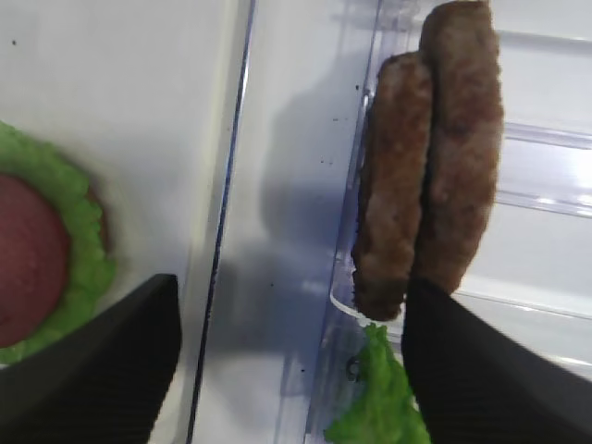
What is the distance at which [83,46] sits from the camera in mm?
219

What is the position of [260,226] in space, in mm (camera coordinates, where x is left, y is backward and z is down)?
(19, -219, 9)

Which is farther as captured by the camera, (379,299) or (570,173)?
(570,173)

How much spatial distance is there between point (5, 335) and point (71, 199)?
70mm

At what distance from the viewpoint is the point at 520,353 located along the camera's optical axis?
0.082 m

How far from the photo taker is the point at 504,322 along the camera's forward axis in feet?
0.675

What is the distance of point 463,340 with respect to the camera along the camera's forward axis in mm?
87

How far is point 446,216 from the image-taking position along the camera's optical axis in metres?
0.112

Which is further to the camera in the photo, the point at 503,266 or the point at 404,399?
the point at 503,266

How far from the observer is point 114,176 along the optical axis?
0.224 metres

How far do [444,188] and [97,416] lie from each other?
87 millimetres

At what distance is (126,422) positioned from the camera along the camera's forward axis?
89mm

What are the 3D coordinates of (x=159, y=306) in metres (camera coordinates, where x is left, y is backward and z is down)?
(0.032, -0.103, 0.022)

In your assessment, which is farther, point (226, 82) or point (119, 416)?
point (226, 82)

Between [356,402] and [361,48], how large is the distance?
0.160 meters

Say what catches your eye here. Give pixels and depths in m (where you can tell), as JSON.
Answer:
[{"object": "clear rack", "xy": [546, 199]}, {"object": "meat patties", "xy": [400, 157], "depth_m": 0.114}]

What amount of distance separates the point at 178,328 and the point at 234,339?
11.0 cm

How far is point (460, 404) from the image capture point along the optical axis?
3.45 inches
